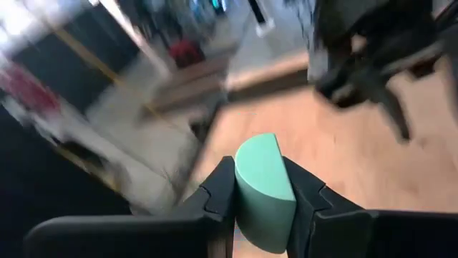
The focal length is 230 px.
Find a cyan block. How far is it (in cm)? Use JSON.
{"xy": [264, 188], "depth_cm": 7.9}
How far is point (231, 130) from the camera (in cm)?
64.3
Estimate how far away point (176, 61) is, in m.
3.98
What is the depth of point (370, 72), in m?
0.23
